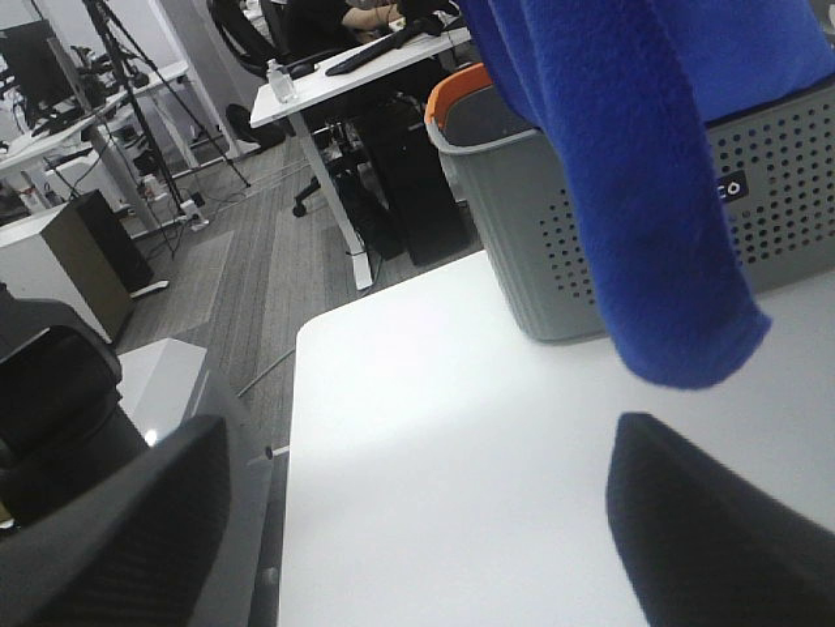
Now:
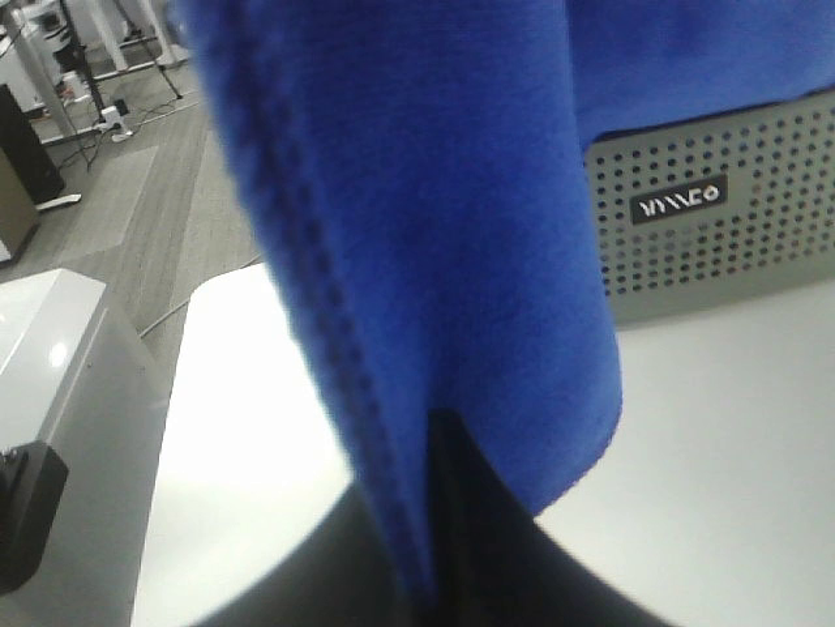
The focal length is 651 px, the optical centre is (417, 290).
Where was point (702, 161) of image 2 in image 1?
[721, 161]
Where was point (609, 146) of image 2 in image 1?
hidden
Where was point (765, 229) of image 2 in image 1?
[787, 214]
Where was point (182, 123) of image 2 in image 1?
[253, 208]
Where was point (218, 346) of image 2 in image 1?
[325, 371]
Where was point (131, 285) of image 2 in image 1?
[220, 357]
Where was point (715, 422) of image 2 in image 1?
[763, 380]
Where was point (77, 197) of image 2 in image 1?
[165, 283]
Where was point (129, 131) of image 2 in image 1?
[206, 220]
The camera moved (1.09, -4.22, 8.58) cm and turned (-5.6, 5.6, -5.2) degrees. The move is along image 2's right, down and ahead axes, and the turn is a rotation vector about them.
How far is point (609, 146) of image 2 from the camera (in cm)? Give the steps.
Same point in image 1: hidden, so can't triangulate
Estimated depth ~ 36.1 cm
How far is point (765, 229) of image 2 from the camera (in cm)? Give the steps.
Same point in image 1: (787, 214)
Lens distortion: small
Corrected for the turn = (787, 214) rotated by (5.6, -5.6, 5.2) degrees = (719, 184)
Parallax in x = 719 - 765 = -46 px
Pixels from centre = 719 - 417 = 302 px
Depth = (focal length * move right - pixels from centre * move ahead) / parallax = (651 * 1.09 - 302 * 8.58) / (-46) = (709.59 - 2591.16) / (-46) = -1881.57 / (-46) = 40.9 cm
